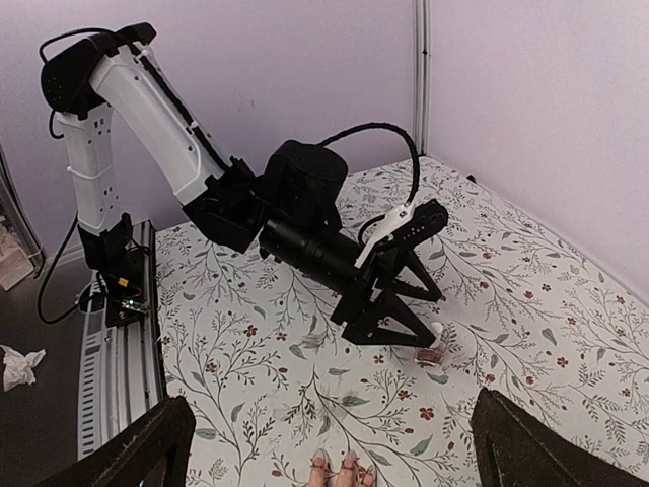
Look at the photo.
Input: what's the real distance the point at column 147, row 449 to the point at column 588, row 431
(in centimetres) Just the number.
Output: 44.1
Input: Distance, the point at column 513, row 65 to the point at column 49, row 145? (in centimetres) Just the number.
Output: 95.0
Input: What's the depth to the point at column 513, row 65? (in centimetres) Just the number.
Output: 55.6
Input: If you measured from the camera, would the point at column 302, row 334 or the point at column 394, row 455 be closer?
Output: point at column 394, row 455
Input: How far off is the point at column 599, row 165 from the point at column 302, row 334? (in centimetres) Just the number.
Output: 56.5
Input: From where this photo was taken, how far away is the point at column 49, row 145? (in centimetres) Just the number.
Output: 52.9
